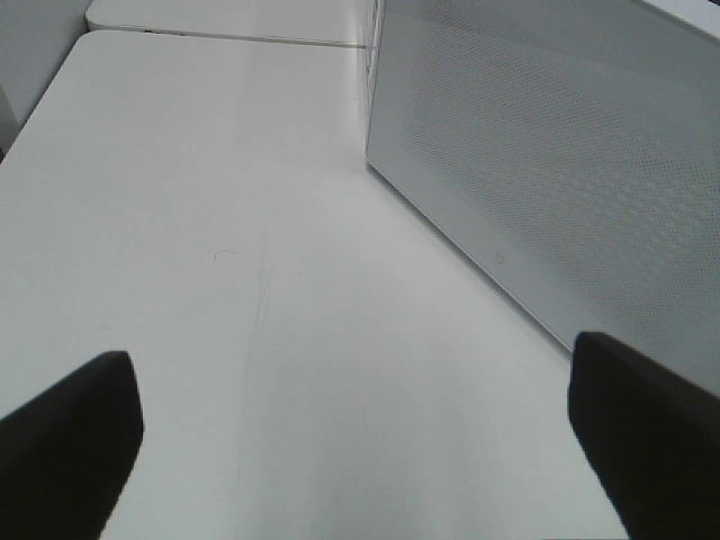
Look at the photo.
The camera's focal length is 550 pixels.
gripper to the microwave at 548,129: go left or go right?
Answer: It's right for the microwave at 548,129.
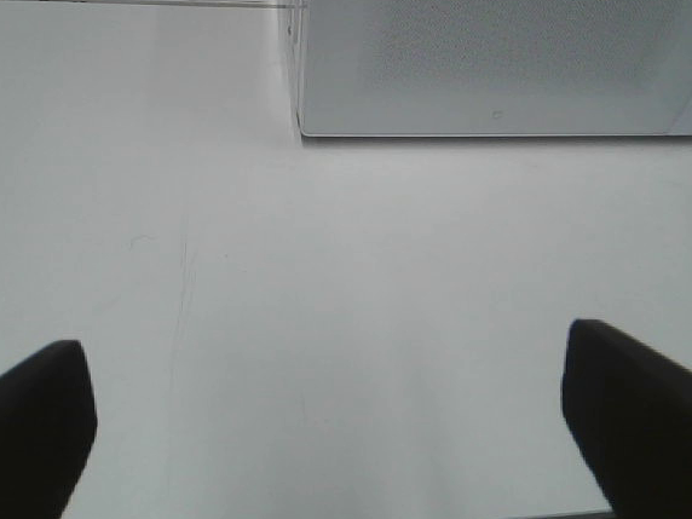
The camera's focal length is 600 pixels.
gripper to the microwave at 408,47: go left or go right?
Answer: It's right for the microwave at 408,47.
